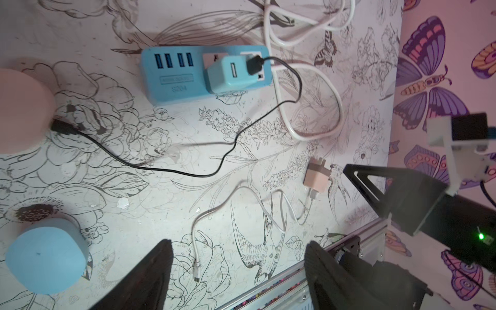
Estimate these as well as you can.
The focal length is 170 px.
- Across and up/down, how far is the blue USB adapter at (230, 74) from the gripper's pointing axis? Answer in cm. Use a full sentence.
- In the gripper frame, pointing the fingers straight at the blue USB adapter at (230, 74) calls for a shift of 0.8 cm to the left and 7.5 cm up.
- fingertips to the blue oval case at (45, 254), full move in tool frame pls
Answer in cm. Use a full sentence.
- Expressed in the hand's own frame, the displacement to the blue oval case at (45, 254) is 16.1 cm to the left, 4.8 cm down and 3.0 cm forward.
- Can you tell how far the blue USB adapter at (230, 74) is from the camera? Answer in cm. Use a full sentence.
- The camera's distance to the blue USB adapter at (230, 74) comes out to 15.9 cm.
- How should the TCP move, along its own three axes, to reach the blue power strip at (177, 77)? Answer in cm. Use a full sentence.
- Measured from the fingertips in the gripper's own frame, the blue power strip at (177, 77) lies 6.4 cm to the left, 7.1 cm up and 12.9 cm forward.
